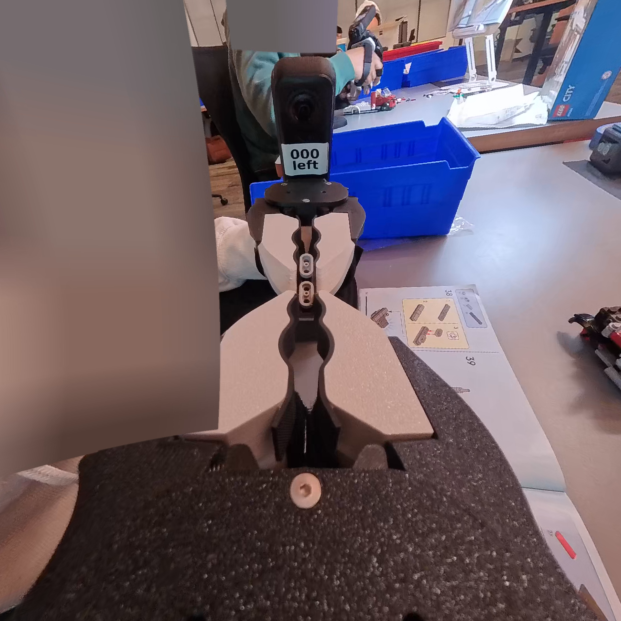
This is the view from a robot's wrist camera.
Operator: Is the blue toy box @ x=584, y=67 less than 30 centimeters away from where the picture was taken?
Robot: No
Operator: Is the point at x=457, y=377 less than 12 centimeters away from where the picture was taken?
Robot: No
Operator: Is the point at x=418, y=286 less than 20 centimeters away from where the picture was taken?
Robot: No
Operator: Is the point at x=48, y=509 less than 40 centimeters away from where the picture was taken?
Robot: Yes
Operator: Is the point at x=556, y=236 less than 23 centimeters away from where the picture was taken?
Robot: No
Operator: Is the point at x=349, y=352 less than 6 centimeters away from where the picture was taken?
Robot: No
